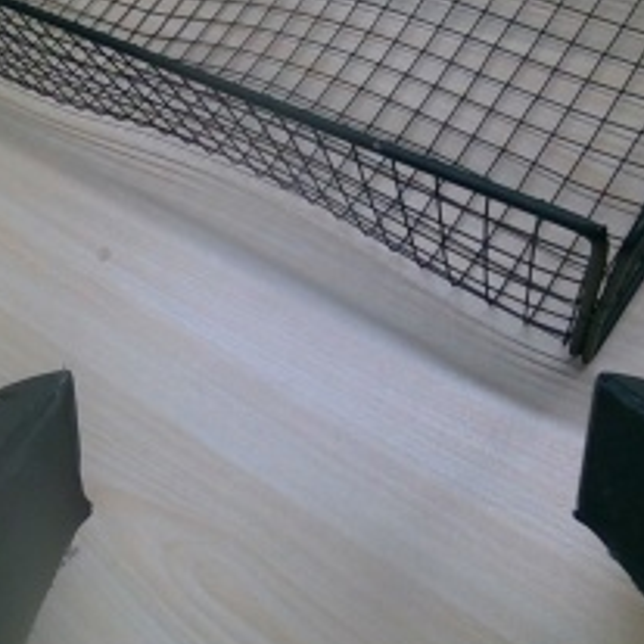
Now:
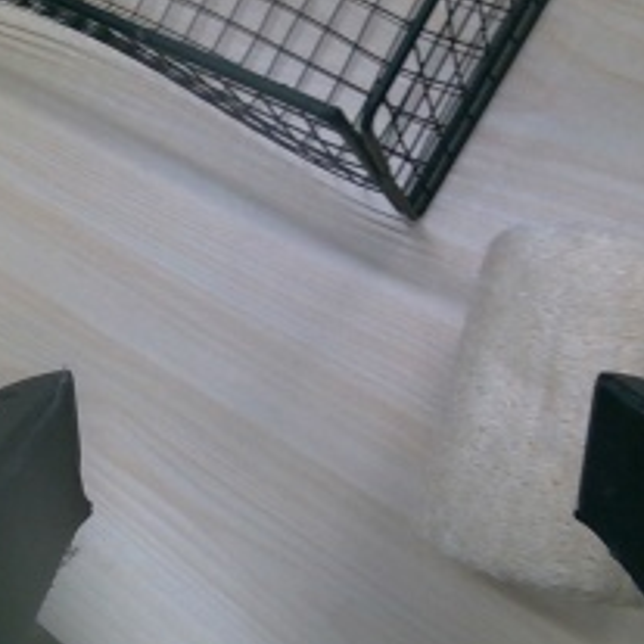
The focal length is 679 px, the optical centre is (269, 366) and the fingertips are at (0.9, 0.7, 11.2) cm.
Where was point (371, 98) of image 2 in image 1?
[642, 218]
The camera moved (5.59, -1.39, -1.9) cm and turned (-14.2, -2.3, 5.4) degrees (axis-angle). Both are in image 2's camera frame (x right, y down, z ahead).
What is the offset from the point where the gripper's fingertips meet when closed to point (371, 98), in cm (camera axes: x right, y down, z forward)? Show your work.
Match in image 1: (642, 218)
Lens distortion: small
With the camera's turn undone = (642, 218) rotated by (14.2, 2.3, -5.4) degrees = (692, -21)
Disparity in x = 692 - 371 = 321 px
Pixels from centre = 692 - 269 = 423 px
Depth = (focal length × move right - pixels from centre × move ahead) / disparity = (679 × 5.59 - 423 × (-1.9)) / 321 = (3795.61 - (-803.7)) / 321 = 4599.31 / 321 = 14.3 cm
Right of the camera = (x - centre x) × depth / focal length = (371 - 269) × 14.3 / 679 = 2.1 cm
Down from the camera = (y - centre y) × depth / focal length = (98 - 366) × 14.3 / 679 = -5.6 cm
Offset = (right, down, depth) - fingertips = (2.1, -5.6, 14.3) - (0.9, 0.7, 11.2) = (1.2, -6.3, 3.1) cm
Between the fingers? no
